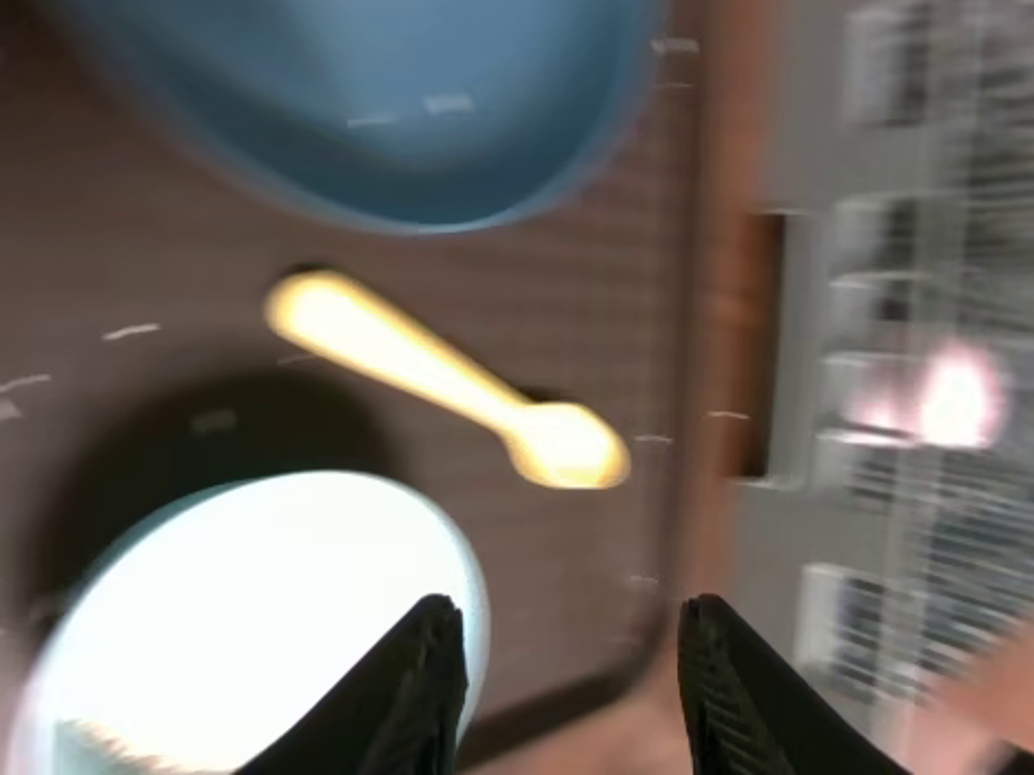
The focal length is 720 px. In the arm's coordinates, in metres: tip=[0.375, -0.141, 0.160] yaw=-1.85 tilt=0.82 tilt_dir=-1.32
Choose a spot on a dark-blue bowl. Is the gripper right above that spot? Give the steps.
Dark-blue bowl: pixel (419, 100)
Going straight down, the gripper lands at: (187, 453)
Error right in the image ≈ 0.077 m
Error up in the image ≈ 0.119 m
Image right, in the arm's axes = (cos(yaw), sin(yaw)) = (cos(-1.85), sin(-1.85)) = (-0.276, -0.961)
Image up, in the arm's axes = (-sin(yaw), cos(yaw)) = (0.961, -0.276)
Move = error right * image right + error up * image up = 0.077 * (-0.276, -0.961) + 0.119 * (0.961, -0.276) = (0.093, -0.107) m
Goal = tip + move = (0.375, -0.141) + (0.093, -0.107) = (0.468, -0.248) m
Distance to move = sqrt(0.093^2 + (-0.107)^2) = 0.142 m
Lined up (within 0.02 m)? 0.142 >= 0.02, so no
